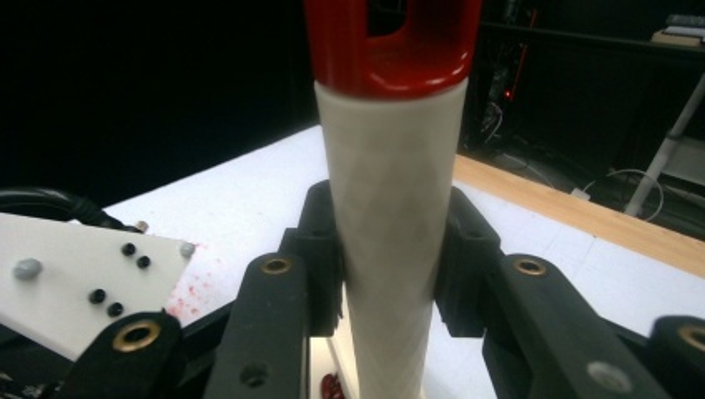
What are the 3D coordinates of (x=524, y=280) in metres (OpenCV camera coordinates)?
(0.032, 0.015, 0.066)

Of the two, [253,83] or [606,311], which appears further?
[253,83]

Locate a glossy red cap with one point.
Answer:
(391,45)

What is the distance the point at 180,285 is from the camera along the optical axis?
0.965 ft

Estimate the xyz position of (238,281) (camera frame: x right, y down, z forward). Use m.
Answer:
(-0.094, 0.068, 0.298)

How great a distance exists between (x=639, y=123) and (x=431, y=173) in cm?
164.6

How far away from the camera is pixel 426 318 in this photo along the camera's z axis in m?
0.093

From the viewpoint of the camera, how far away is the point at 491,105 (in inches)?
67.93

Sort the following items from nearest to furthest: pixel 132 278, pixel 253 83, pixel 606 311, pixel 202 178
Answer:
pixel 132 278, pixel 606 311, pixel 202 178, pixel 253 83

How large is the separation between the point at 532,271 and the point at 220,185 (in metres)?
0.400

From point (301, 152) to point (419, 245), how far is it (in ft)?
1.422

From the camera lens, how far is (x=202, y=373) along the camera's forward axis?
6.2 cm

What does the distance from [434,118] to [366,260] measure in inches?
1.33

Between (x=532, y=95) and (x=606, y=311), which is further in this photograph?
(x=532, y=95)

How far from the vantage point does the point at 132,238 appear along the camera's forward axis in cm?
13.0

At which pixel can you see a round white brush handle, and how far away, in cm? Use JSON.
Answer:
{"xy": [388, 206], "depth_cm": 6.8}

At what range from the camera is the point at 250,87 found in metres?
1.103

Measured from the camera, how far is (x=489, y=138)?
1.797 meters

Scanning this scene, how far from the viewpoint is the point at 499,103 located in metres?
1.761
